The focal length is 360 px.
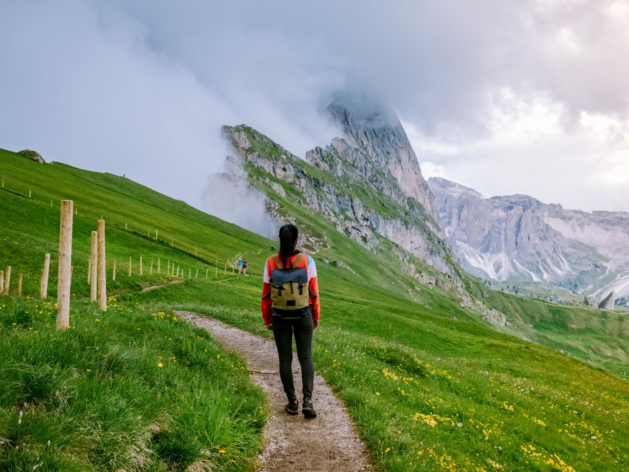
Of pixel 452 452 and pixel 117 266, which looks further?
pixel 117 266

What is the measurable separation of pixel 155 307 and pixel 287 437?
47.3 feet

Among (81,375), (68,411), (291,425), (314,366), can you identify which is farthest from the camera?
(314,366)

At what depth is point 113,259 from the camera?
3922 cm

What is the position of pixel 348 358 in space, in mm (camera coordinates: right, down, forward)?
(1349, 4843, 14005)

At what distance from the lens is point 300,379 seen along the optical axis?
37.6 feet

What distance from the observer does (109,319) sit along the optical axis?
1122 cm

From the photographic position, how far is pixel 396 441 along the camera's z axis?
7520 millimetres

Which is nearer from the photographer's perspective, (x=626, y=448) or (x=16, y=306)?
(x=16, y=306)

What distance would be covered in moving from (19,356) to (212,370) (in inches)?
185

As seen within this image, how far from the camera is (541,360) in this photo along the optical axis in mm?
42657

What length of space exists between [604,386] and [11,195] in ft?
255

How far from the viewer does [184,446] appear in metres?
5.85

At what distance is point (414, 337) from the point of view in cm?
4327

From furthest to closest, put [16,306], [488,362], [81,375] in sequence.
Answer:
[488,362]
[16,306]
[81,375]

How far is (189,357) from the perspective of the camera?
33.1ft

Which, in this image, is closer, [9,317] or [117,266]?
[9,317]

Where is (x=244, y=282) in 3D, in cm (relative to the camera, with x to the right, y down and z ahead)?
(-1044, 705, 5400)

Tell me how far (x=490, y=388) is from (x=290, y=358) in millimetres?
12324

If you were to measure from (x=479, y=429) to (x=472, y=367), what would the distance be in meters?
15.4

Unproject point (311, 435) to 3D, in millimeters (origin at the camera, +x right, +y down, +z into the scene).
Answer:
(-50, 4398, 7853)

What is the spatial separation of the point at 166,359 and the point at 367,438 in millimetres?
5274

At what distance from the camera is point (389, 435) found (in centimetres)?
769
